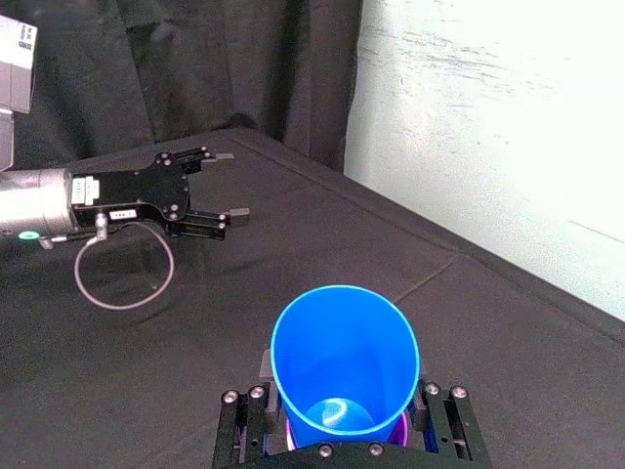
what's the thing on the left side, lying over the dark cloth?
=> a robot arm with a two-finger gripper
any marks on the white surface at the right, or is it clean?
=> It has grey scuff-like streaks, mostly near the top.
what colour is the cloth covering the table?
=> The cloth is a dark charcoal or black.
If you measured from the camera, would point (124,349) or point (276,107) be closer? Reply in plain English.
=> Comparing point (124,349) with point (276,107), the nearer to the camera is point (124,349).
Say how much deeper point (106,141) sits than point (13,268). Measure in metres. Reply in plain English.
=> The camera's distance to point (106,141) is greater than its distance to point (13,268) by 0.279m.
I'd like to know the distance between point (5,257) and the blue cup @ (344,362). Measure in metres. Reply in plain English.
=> The estimated distance from the blue cup @ (344,362) to point (5,257) is 0.473m.
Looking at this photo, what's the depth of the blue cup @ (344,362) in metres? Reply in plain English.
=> The blue cup @ (344,362) appears at a camera distance of 0.198m.
